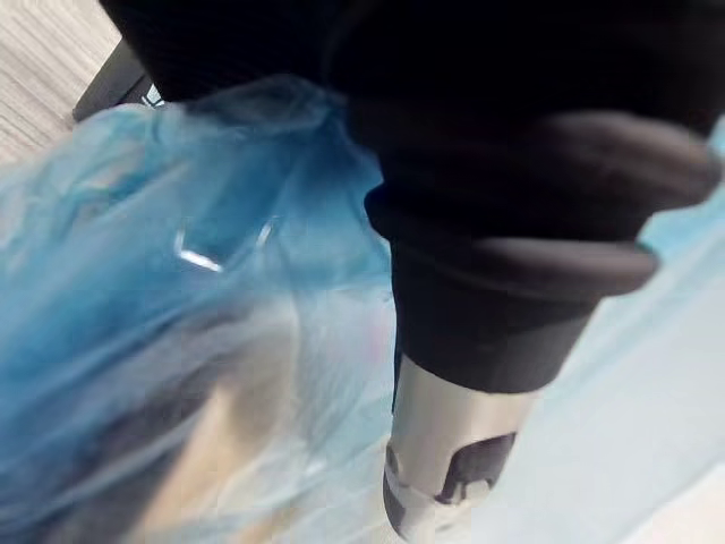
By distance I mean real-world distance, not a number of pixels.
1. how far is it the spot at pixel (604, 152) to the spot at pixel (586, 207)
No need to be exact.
Around 0.01 meters, point to point.
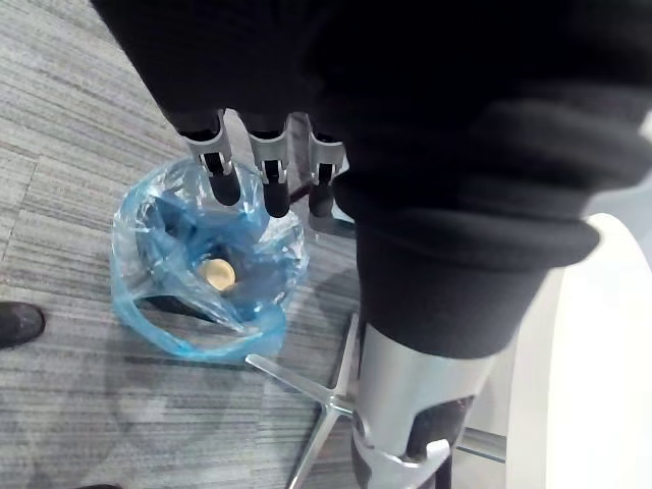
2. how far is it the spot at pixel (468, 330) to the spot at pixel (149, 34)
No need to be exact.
Around 0.09 meters, point to point.
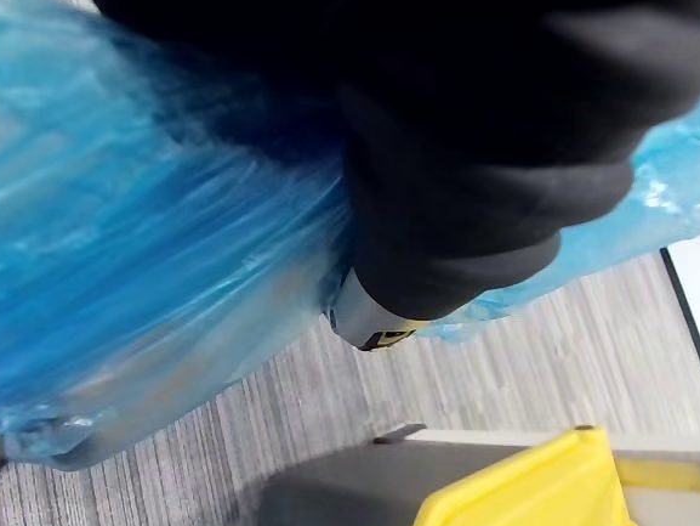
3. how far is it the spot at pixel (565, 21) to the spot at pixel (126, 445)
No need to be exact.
Around 0.12 meters, point to point.
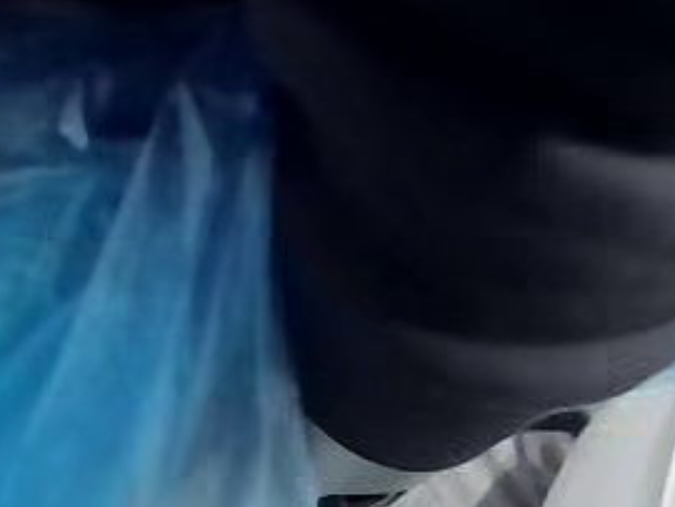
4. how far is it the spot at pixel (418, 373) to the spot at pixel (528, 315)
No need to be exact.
Around 0.01 meters, point to point.
